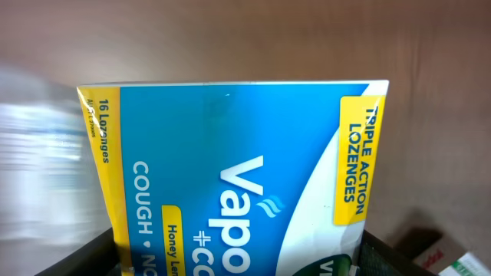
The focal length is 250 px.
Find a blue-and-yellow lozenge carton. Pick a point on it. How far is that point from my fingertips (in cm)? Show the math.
Where the fingertips would meet: at (242, 228), depth ≈ 9.5 cm
Blue-and-yellow lozenge carton: at (235, 160), depth ≈ 6.4 cm
Ahead = object depth - fingertip depth = 6.4 - 9.5 = -3.1 cm
Right of the fingertips ≈ -0.2 cm
Down from the fingertips ≈ -2.9 cm
Distance = sqrt(ahead^2 + right^2 + down^2) = sqrt((-3.1)^2 + (-0.2)^2 + (-2.9)^2) = 4.2 cm
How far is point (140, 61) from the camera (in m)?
0.206
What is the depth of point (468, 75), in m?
0.162
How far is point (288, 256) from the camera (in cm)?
6.9
